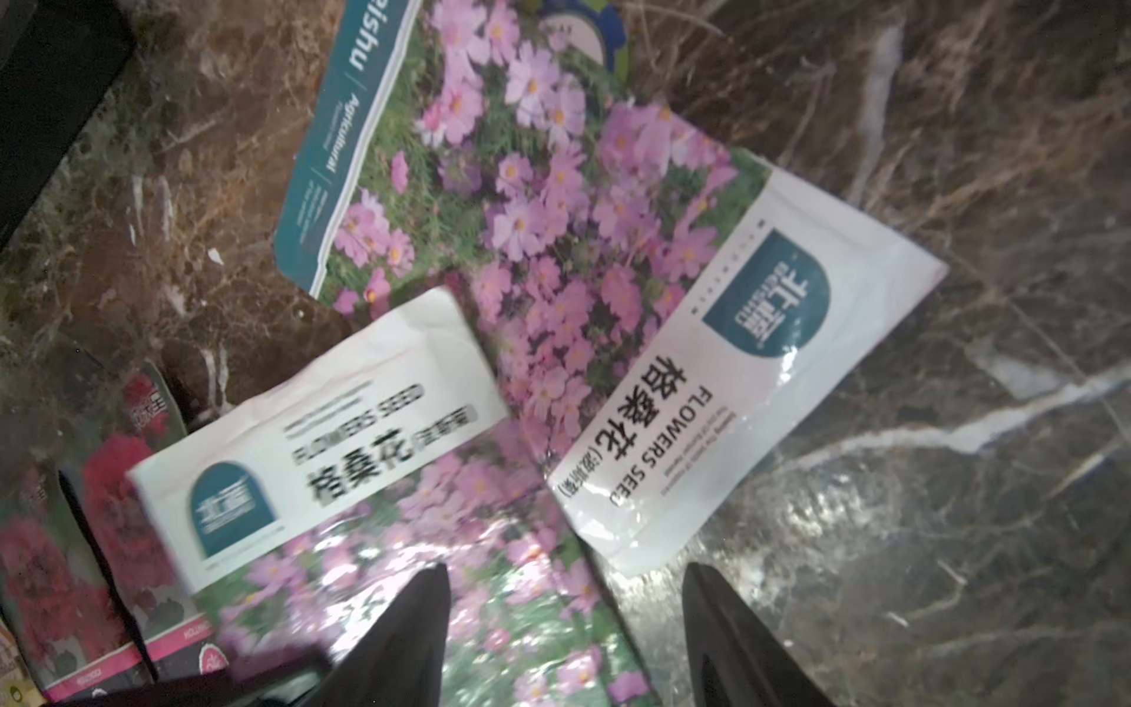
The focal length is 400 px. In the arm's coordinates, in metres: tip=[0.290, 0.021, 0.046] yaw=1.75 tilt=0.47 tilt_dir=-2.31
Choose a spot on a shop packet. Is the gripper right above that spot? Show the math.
Shop packet: pixel (685, 290)
Going straight down, the gripper lands at: (591, 525)
Offset right in the image ≈ 0.025 m
Offset up in the image ≈ 0.068 m
Image right, in the arm's axes = (cos(yaw), sin(yaw)) = (cos(1.75), sin(1.75)) = (-0.178, 0.984)
Image up, in the arm's axes = (-sin(yaw), cos(yaw)) = (-0.984, -0.178)
Move = offset right * image right + offset up * image up = 0.025 * (-0.178, 0.984) + 0.068 * (-0.984, -0.178) = (-0.071, 0.012) m
Goal = tip + move = (0.290, 0.021) + (-0.071, 0.012) = (0.219, 0.033) m
Distance to move = sqrt((-0.071)^2 + 0.012^2) = 0.072 m
Lined up (within 0.02 m)? 0.072 >= 0.02, so no
